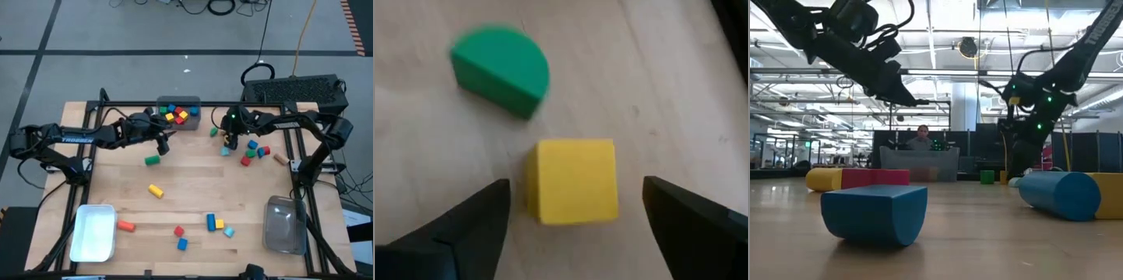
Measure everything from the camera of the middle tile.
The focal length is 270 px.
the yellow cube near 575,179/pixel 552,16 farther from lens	pixel 552,16
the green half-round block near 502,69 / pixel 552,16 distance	6.1 centimetres
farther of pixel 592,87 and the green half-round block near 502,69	pixel 592,87
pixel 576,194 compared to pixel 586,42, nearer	pixel 576,194
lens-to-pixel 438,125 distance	11.3 centimetres
